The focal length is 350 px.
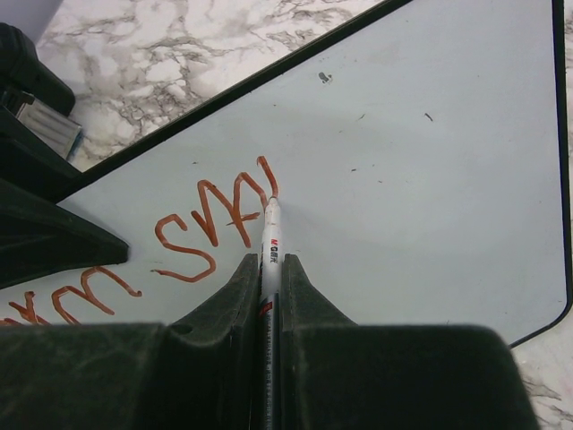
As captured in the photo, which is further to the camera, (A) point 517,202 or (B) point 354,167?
(A) point 517,202

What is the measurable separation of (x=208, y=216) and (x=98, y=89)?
0.46 meters

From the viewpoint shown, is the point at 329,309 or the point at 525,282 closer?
the point at 329,309

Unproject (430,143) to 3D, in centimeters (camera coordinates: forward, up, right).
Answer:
(19.0, 4.0, 7.7)

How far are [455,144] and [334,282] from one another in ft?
0.36

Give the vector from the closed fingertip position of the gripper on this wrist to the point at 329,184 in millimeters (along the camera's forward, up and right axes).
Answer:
(42, 38, 28)

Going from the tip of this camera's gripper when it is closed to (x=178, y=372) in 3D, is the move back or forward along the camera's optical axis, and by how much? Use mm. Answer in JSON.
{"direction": "back", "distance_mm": 117}

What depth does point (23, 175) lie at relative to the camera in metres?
0.16

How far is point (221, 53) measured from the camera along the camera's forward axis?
0.49 meters

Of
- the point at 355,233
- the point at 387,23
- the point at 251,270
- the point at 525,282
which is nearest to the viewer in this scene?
the point at 251,270

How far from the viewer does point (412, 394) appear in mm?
31

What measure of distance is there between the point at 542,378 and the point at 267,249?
0.31 meters

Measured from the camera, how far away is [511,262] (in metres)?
0.25

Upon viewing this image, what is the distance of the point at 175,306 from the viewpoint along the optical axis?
0.21m

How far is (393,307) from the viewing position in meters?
0.25

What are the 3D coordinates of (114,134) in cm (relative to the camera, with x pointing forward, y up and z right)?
(49.2, 11.6, -24.6)

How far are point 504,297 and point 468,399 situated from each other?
0.944ft

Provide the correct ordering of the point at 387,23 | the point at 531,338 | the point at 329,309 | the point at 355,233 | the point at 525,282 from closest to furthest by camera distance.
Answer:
the point at 329,309, the point at 387,23, the point at 355,233, the point at 525,282, the point at 531,338

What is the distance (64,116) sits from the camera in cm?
48.4

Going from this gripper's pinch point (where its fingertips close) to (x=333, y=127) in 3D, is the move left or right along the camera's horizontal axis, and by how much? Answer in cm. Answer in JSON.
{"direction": "right", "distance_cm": 2.8}

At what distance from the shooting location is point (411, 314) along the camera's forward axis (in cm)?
25.8

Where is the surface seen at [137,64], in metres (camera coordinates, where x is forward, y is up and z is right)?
(0.522, 0.229, -0.227)

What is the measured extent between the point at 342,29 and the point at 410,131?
6.2cm

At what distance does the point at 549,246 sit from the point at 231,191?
0.753 feet

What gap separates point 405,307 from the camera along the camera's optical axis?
25.3cm

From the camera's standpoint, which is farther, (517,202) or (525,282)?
(525,282)

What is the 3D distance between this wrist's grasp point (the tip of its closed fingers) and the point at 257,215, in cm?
4.9
